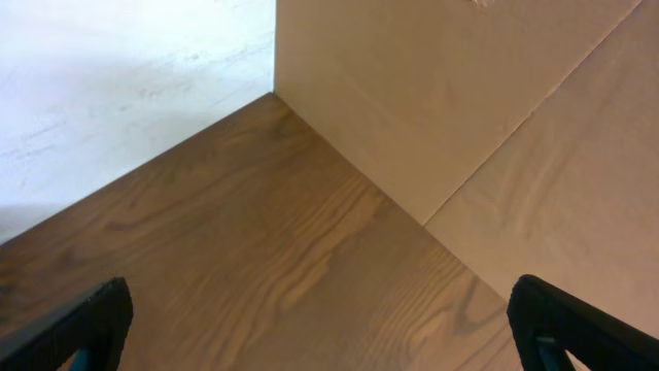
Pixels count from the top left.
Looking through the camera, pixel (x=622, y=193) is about 33 cm away.
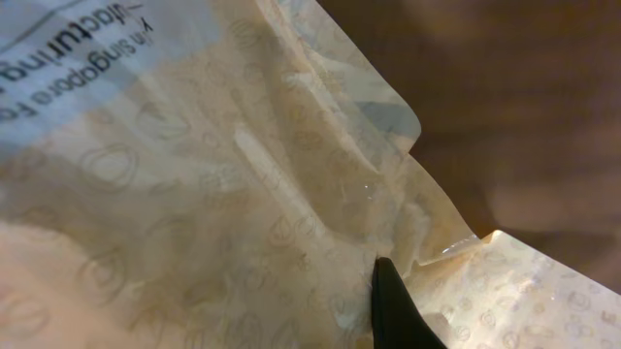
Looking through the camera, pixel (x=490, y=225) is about 11 cm away.
